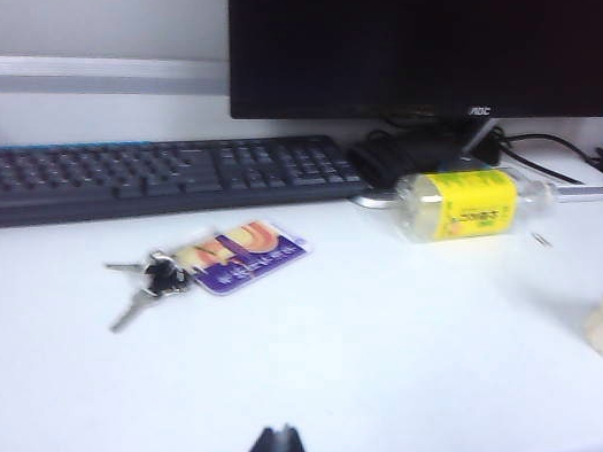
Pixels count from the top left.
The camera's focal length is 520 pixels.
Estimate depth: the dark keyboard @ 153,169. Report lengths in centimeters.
53.6 cm
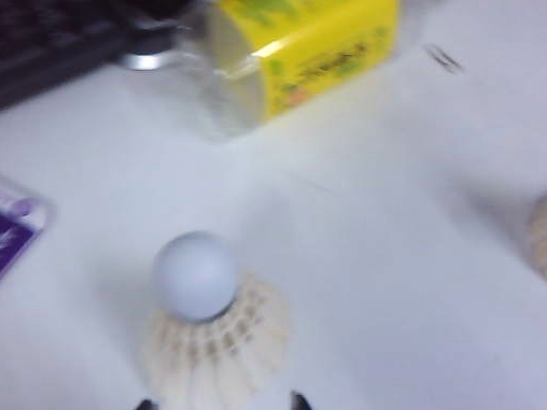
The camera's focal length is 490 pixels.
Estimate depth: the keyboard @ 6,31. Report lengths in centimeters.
27.7 cm
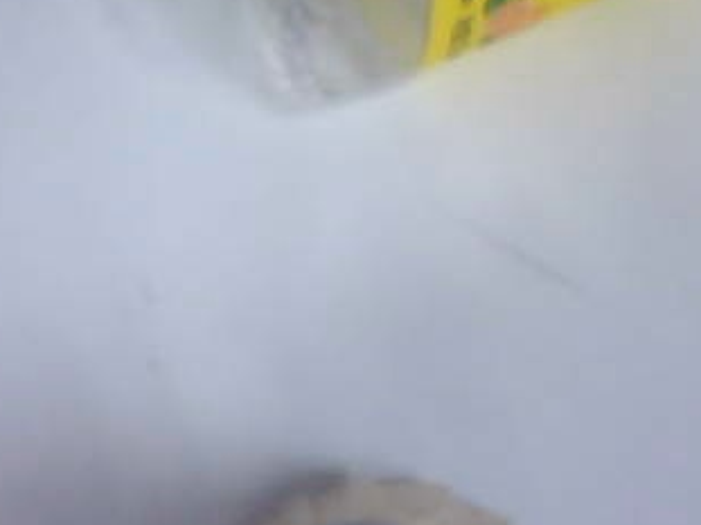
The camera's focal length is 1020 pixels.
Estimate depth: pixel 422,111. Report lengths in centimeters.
21.2 cm
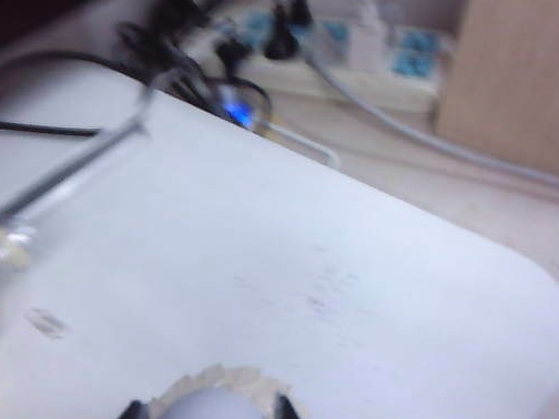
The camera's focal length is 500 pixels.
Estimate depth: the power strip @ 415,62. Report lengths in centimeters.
47.3 cm
